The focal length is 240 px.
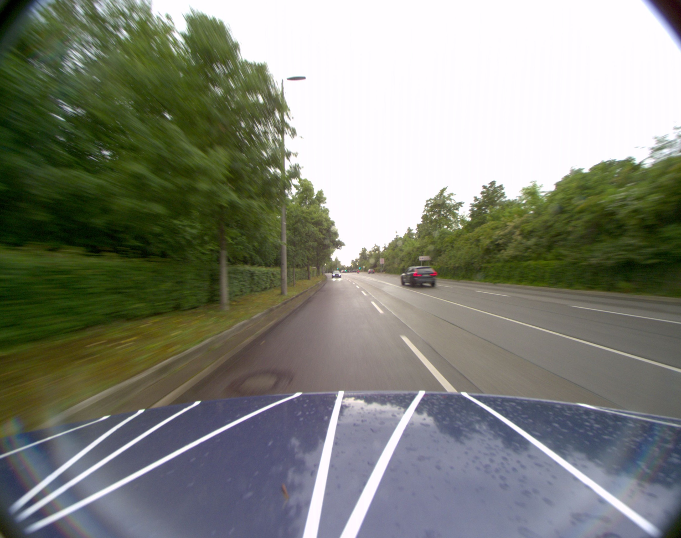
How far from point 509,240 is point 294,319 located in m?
18.0

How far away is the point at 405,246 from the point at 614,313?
47.8 metres

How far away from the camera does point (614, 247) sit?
1024cm

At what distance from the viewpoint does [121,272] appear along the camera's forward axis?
4650mm

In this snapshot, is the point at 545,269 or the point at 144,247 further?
the point at 545,269

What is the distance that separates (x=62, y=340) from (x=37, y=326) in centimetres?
53

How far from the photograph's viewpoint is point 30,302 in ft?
10.4

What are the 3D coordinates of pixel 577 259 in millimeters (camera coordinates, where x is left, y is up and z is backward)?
(-11948, 602, -12123)

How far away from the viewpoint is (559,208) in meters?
14.7

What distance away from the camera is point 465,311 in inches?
351

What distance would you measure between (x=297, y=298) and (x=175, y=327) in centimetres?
712

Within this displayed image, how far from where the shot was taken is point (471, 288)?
55.9 feet

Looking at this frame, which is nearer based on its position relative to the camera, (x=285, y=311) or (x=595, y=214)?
(x=285, y=311)

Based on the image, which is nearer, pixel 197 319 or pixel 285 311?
pixel 197 319

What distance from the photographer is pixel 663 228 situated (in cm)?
917

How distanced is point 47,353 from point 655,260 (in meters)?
16.8

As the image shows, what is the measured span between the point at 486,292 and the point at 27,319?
16932 millimetres

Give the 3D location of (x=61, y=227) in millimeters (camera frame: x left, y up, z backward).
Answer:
(7267, 1156, -6196)

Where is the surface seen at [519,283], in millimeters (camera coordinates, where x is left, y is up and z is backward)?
(-11618, -789, -15661)

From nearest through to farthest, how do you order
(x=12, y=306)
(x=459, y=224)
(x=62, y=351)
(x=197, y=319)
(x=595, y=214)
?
(x=12, y=306), (x=62, y=351), (x=197, y=319), (x=595, y=214), (x=459, y=224)

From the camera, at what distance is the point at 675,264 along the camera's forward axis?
852 cm

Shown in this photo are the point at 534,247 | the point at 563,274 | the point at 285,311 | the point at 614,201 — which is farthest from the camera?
the point at 534,247

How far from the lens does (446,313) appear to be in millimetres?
8592
